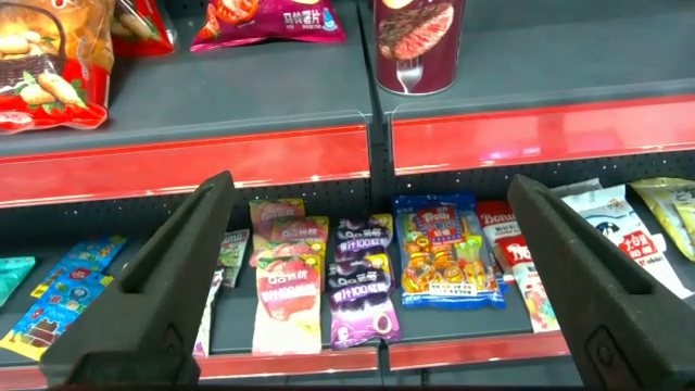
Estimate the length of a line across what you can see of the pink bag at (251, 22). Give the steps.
True size ≈ 13.9 cm
Opposite edges: (205, 25), (336, 17)
Size in pixels = √((336 − 205)² + (25 − 17)²) = 131 px
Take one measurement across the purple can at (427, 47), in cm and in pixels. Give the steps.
True size ≈ 6.0 cm
Opposite edges: (377, 47), (458, 47)
Size in pixels = 458 − 377 = 81 px
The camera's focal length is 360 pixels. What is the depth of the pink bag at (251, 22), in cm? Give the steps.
Distance from the camera = focal length × true size ÷ size in pixels = 360 × 13.9 ÷ 131 = 38.2 cm
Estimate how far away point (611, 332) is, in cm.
7.6
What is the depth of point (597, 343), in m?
0.08
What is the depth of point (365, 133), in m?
0.26
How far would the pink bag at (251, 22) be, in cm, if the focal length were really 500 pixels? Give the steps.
Distance from the camera = focal length × true size ÷ size in pixels = 500 × 13.9 ÷ 131 = 53.1 cm
